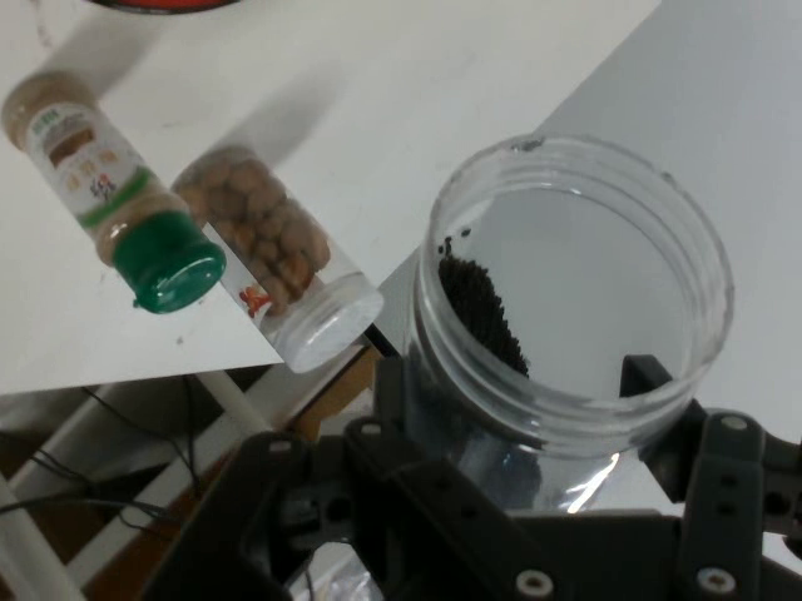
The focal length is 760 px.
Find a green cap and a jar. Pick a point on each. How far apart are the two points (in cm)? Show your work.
Green cap: at (166, 257), depth ~ 27.3 cm
Jar: at (140, 226), depth ~ 27.7 cm
Offset across the image ~ 1.6 cm
Depth offset = 27.7 - 27.3 = 0.4 cm
Total distance = sqrt(offset across the image**2 + depth offset**2) = sqrt(1.6**2 + 0.4**2) = 1.6 cm
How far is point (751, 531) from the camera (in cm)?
10.5
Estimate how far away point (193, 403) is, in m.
1.360
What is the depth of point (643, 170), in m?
0.178
